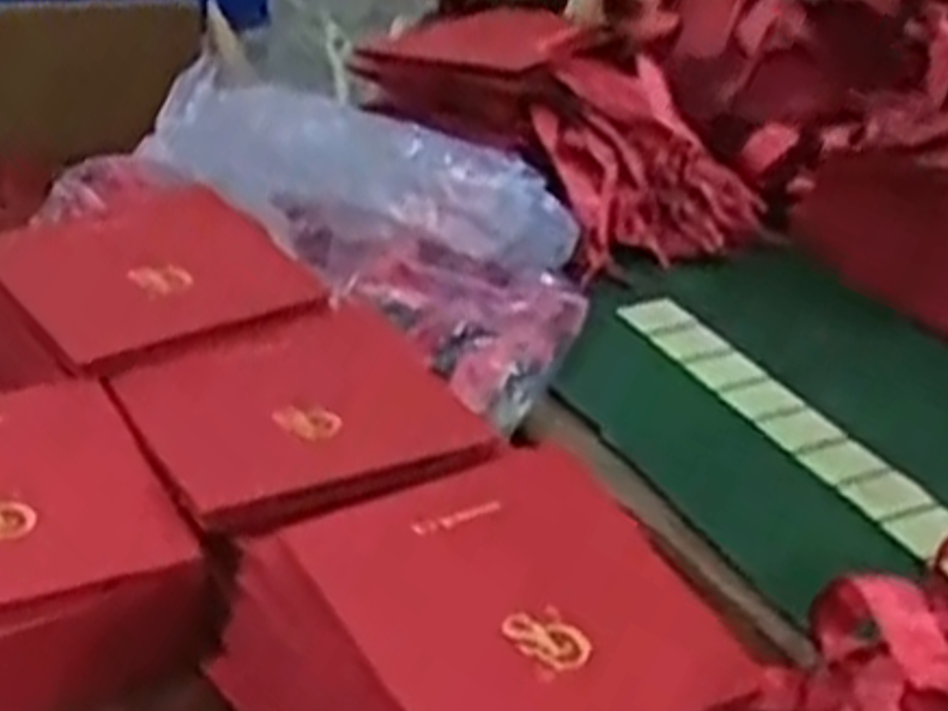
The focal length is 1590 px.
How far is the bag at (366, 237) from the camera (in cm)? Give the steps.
Edges: (195, 61), (570, 347)
Real span ~ 26.2 cm
Span in the image = sqrt((570 - 195)**2 + (347 - 61)**2) = 472 px
Depth = focal length * real span / span in the image = 1590 * 26.2 / 472 = 88.3 cm
